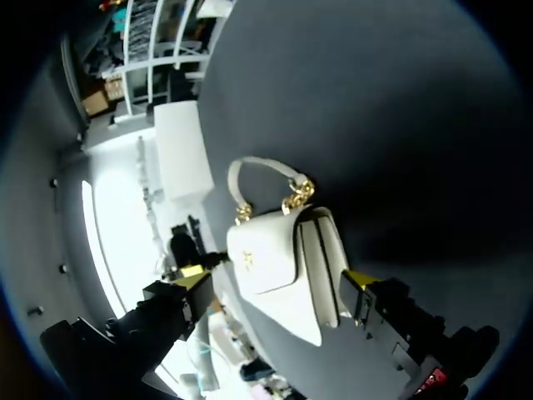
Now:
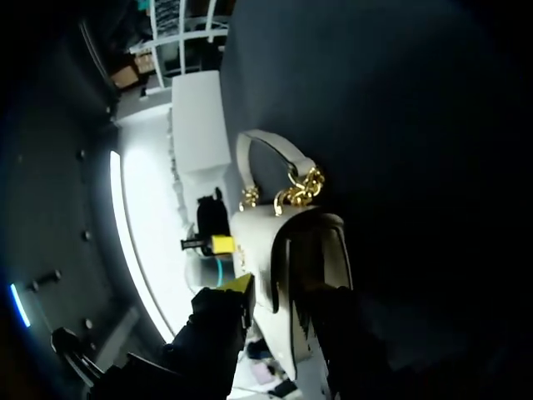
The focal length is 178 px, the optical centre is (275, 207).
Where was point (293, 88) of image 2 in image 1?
[284, 125]
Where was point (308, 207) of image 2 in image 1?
[306, 206]
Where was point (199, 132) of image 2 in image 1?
[182, 159]
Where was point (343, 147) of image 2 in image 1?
[324, 166]
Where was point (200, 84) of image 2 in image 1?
[180, 114]
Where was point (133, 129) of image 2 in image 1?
[103, 158]
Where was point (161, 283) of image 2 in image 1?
hidden
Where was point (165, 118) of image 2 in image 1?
[134, 147]
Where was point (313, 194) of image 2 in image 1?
[308, 197]
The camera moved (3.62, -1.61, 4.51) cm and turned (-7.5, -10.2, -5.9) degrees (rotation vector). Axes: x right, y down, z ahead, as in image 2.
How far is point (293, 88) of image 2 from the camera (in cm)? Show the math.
Same point in image 1: (284, 125)
Lens distortion: too large to triangulate
Depth ≈ 11.6 cm
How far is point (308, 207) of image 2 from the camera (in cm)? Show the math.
Same point in image 1: (306, 206)
Lens distortion: small
With the camera's turn undone = (306, 206) rotated by (7.5, 10.2, 5.9) degrees = (342, 187)
Parallax in x = 342 - 308 = 34 px
Pixels from centre = 342 - 275 = 67 px
Depth = (focal length · move right - pixels from centre · move ahead) / parallax = (178 · 3.62 - 67 · 4.51) / 34 = (644.36 - 302.17) / 34 = 342.19 / 34 = 10.1 cm
